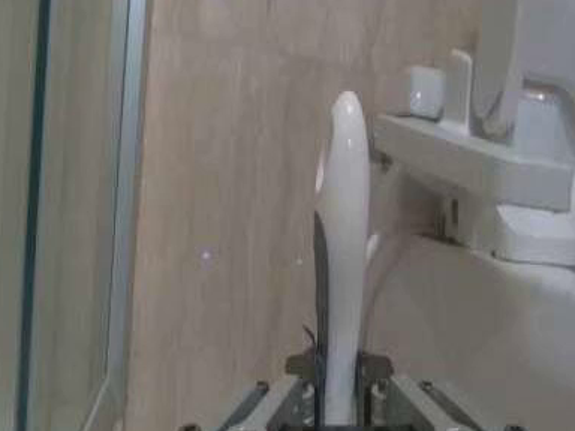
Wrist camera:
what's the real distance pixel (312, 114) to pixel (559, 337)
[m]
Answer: roughly 0.447 m
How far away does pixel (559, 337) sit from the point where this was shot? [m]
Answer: Pixel (559, 337) sits about 0.371 m away.
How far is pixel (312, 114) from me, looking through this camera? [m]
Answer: Roughly 0.735 m from the viewpoint.
